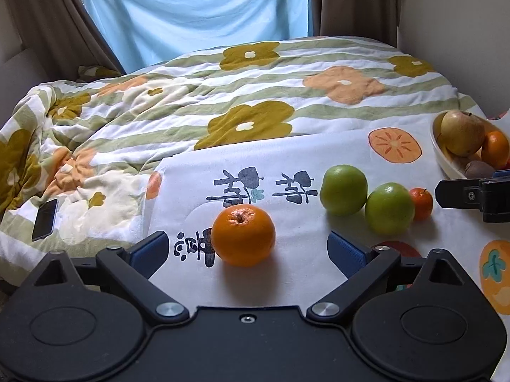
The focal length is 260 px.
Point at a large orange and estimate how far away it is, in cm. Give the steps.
Position in the image: (244, 235)
Endpoints: (210, 235), (275, 235)
Apparent size = 275 - 210 = 65 px
True size ≈ 6.0 cm
Distance = focal length * true size / apparent size = 260 * 6.0 / 65 = 24.0 cm
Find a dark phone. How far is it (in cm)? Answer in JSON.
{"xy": [45, 219], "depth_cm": 56.8}
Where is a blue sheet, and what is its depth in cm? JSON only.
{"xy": [199, 7], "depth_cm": 127.0}
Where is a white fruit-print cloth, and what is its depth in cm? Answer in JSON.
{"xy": [288, 159], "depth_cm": 35.0}
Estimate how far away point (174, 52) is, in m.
1.424
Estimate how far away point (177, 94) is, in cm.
93.3
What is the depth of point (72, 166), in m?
0.733
